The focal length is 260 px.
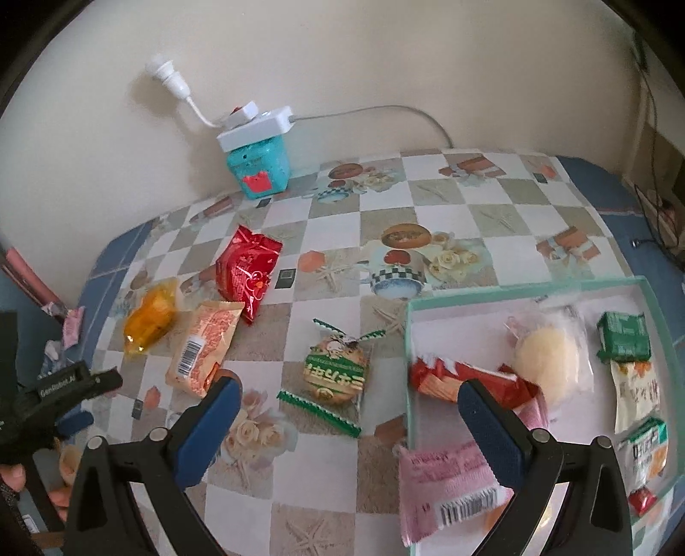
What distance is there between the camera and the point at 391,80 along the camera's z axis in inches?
10.86

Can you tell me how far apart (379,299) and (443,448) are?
0.466 feet

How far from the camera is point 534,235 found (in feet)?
0.770

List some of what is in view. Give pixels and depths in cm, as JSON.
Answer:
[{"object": "green-trimmed biscuit packet", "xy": [335, 372], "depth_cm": 18.4}, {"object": "shallow green-rimmed tray", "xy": [514, 288], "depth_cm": 17.9}, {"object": "pink packet", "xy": [449, 487], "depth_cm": 10.3}, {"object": "white power strip", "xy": [256, 123], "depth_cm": 28.0}]

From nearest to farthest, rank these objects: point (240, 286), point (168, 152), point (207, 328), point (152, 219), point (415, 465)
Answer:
point (415, 465) → point (207, 328) → point (240, 286) → point (168, 152) → point (152, 219)

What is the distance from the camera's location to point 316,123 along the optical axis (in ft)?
1.114

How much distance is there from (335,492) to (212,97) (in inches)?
20.15

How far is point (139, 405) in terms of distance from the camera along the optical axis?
218mm

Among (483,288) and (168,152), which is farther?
(168,152)

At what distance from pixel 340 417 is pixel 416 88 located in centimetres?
42.4

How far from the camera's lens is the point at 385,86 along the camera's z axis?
28.5 cm

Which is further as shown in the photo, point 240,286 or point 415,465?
point 240,286

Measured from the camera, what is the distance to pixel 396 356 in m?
0.202

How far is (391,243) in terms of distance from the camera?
0.266m

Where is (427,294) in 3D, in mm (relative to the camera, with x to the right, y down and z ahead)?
(71, -6, 226)

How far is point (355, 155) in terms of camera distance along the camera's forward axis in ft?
1.263

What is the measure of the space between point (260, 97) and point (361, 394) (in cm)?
41.4

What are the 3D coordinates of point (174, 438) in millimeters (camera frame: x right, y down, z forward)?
(-53, 42, 61)
